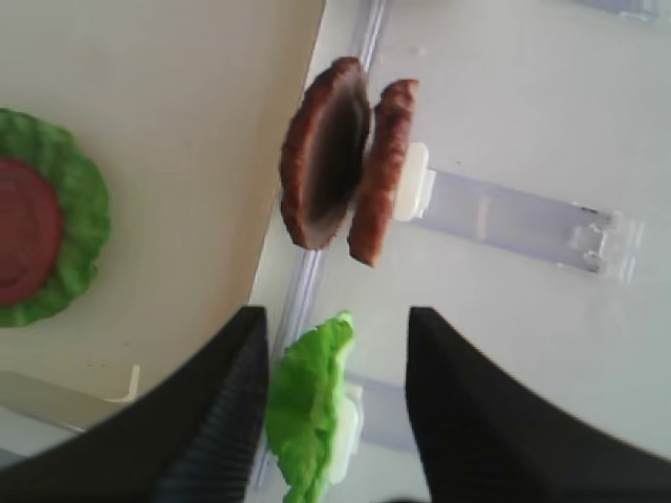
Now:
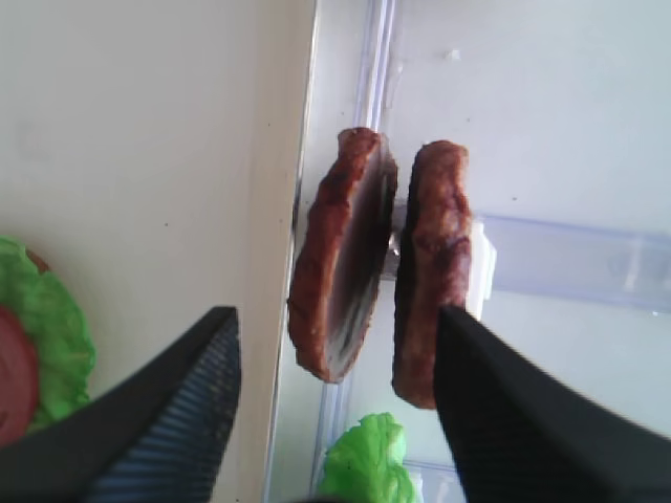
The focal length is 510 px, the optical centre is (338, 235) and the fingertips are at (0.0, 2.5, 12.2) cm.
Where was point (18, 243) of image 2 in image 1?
[70, 134]
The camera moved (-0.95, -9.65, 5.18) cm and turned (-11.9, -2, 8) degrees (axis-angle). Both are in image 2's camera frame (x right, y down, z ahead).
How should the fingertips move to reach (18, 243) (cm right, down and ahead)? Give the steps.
Same point in image 1: (70, 134)
Lens distortion: small
With the camera's turn undone = (70, 134) rotated by (11.9, 2, -8) degrees = (58, 61)
Parallax in y = 61 - 243 = -182 px
Pixels from centre = 61 - 235 = -174 px
Depth = (focal length · move down - pixels from centre · move ahead) / parallax = (510 · (-9.65) - (-174) · 5.18) / (-182) = (-4921.5 - (-901.32)) / (-182) = -4020.18 / (-182) = 22.1 cm
Right of the camera ≈ -13.7 cm
Down from the camera ≈ 0.3 cm
Offset = (right, down, depth) - fingertips = (-13.7, 0.3, 22.1) - (0.0, 2.5, 12.2) = (-13.7, -2.2, 9.9) cm
Would the fingertips close on that exact spot? no
